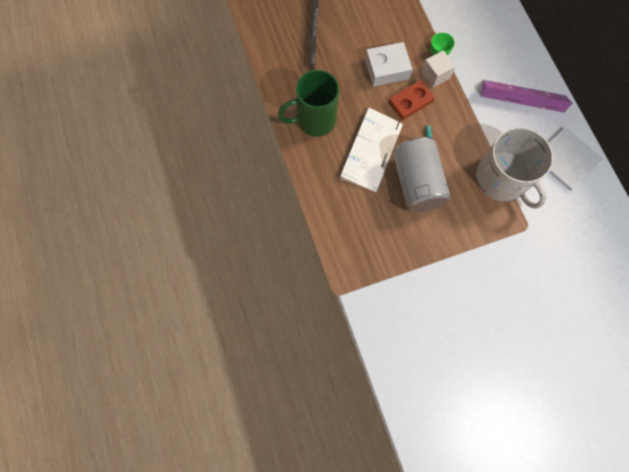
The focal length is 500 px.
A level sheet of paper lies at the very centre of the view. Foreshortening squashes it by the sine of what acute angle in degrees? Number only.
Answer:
74
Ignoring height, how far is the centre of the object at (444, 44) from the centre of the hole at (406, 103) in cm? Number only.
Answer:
14.9
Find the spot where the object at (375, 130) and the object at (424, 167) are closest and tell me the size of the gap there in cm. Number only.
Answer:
1.7
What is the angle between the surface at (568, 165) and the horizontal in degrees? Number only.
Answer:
0
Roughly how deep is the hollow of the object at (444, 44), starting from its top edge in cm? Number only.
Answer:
2.1
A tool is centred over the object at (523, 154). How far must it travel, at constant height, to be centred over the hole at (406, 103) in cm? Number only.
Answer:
21.8
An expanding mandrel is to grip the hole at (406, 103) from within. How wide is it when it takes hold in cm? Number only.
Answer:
2.3
